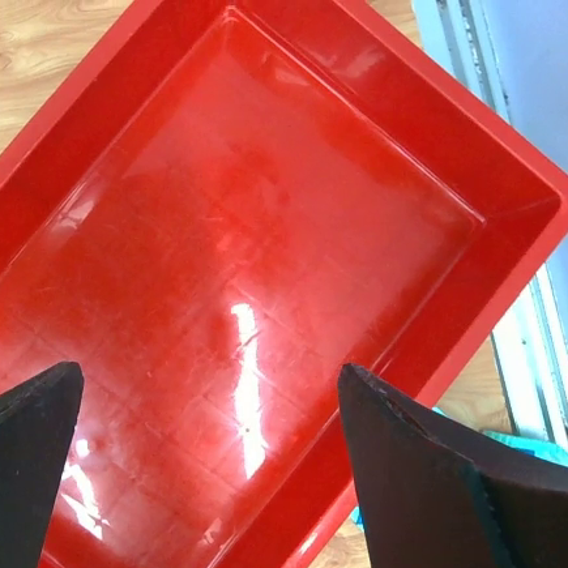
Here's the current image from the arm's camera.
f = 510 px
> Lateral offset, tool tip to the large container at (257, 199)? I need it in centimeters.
2.7 to the right
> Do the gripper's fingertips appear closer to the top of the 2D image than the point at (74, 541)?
yes
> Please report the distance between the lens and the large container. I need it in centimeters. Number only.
37.5
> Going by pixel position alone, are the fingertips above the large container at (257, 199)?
no
